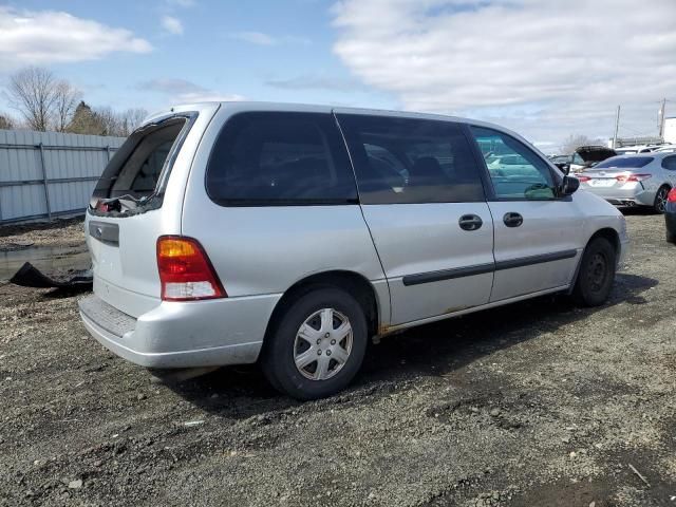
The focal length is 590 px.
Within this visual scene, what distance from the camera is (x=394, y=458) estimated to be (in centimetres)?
302

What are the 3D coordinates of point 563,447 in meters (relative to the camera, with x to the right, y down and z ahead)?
(1.18, 1.02, 3.11)

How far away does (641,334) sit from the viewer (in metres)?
4.95

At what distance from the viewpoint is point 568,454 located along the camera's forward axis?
3041 mm

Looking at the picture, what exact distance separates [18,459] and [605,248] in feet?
16.9

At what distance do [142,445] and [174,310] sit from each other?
29.5 inches

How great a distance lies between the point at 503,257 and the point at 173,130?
8.55ft

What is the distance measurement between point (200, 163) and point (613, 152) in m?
23.4

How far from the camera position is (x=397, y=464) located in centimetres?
297

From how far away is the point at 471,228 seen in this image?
4336mm

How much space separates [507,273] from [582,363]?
0.86 m

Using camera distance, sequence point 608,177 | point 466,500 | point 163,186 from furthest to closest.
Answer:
point 608,177 → point 163,186 → point 466,500

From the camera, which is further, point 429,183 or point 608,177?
point 608,177

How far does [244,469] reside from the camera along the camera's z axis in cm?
294

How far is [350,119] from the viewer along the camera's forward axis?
3.95m

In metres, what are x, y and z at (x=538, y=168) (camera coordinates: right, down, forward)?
(1.73, -0.74, 5.13)

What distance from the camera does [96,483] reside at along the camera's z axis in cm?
283

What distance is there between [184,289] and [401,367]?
1823mm

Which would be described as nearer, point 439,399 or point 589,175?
point 439,399

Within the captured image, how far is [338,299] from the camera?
12.0 ft

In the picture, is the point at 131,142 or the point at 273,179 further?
the point at 131,142

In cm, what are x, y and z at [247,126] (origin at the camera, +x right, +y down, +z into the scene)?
(-53, -75, 349)

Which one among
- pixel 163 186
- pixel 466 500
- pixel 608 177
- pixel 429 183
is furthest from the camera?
pixel 608 177
